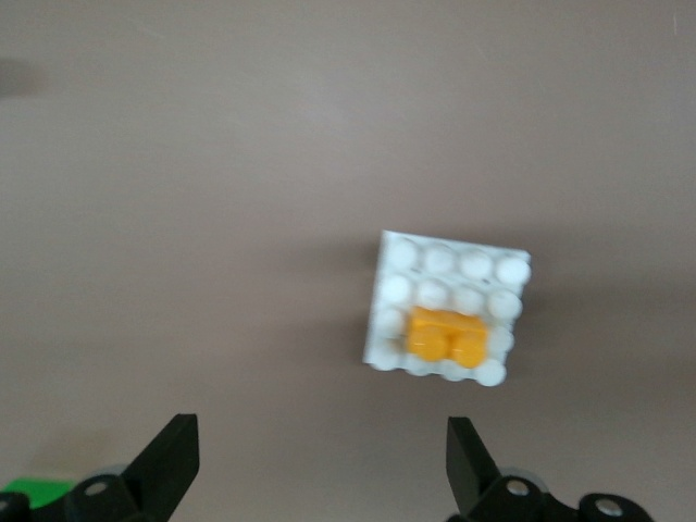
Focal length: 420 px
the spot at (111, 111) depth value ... 368 millimetres
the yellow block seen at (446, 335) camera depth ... 346 millimetres
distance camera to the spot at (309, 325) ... 401 millimetres
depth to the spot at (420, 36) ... 342 millimetres
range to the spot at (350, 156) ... 366 millimetres
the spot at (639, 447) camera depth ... 410 millimetres
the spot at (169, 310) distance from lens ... 405 millimetres
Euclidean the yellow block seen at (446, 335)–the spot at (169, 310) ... 261 millimetres
